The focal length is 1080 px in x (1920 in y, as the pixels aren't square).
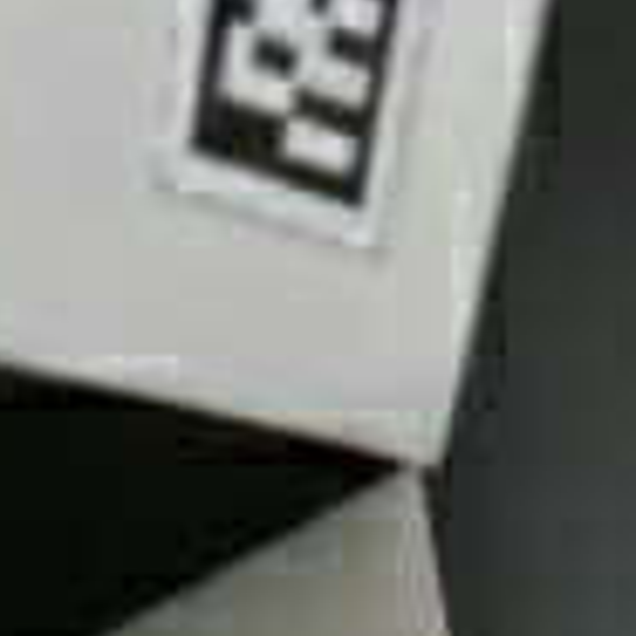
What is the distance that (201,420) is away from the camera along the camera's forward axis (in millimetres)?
147

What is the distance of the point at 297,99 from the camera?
0.388 feet

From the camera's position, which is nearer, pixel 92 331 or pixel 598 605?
pixel 92 331

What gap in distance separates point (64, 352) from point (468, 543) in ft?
0.21

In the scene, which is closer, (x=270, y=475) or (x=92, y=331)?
(x=92, y=331)

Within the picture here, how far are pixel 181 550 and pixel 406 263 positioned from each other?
0.05 meters

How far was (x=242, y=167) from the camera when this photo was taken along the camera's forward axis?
12.0 centimetres

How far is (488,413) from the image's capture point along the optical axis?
0.503ft

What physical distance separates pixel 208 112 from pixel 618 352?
0.219 ft

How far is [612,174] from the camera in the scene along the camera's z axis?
0.467 ft

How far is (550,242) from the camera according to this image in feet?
0.48

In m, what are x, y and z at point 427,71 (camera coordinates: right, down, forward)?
(0.012, -0.015, 0.118)

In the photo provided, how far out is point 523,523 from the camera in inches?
6.35

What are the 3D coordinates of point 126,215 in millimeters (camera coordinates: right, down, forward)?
(-20, -6, 121)

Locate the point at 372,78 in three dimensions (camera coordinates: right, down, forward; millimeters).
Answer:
(6, -15, 118)

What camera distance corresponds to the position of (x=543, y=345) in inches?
5.93

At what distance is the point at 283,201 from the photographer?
122mm

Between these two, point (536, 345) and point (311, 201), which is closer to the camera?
point (311, 201)

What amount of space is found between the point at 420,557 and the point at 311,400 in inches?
0.92

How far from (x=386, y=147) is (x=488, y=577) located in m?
0.06

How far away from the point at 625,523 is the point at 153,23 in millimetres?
89
